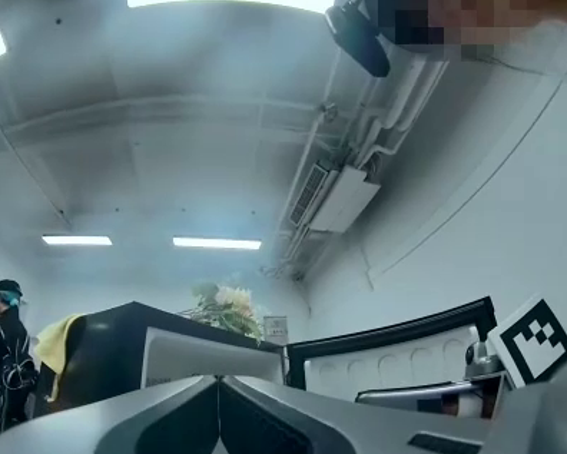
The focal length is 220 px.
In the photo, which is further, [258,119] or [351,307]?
[351,307]

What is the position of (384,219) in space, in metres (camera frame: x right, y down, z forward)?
(1.239, -0.111, 2.694)

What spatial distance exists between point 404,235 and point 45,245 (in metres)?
6.228

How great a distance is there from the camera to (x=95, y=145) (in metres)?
1.948

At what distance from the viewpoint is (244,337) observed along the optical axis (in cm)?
32.3

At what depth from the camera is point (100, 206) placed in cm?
263.0

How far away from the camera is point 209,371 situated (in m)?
0.435

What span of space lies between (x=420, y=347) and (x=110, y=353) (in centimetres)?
46.6

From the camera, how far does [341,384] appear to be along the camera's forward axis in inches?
14.33

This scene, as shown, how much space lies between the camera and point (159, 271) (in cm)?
367.6

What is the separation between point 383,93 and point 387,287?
211.9 centimetres

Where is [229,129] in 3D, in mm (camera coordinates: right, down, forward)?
(-535, -1072, 2258)

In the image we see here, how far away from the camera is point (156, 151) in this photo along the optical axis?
229.8 cm

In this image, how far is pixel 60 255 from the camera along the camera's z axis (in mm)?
2973

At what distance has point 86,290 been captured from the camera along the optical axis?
2896mm

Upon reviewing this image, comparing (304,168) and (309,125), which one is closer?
(309,125)

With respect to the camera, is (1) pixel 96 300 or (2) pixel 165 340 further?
(1) pixel 96 300

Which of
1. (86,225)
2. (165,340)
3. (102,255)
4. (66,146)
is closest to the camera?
(165,340)

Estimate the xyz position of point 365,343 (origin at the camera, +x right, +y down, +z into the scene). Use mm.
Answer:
(168, 213, 382)

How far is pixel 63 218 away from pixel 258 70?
3.553m

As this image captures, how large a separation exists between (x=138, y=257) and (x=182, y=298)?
4.274 ft

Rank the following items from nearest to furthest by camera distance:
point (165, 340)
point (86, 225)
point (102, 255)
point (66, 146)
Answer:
point (165, 340)
point (66, 146)
point (86, 225)
point (102, 255)

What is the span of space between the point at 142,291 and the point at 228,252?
1848 mm
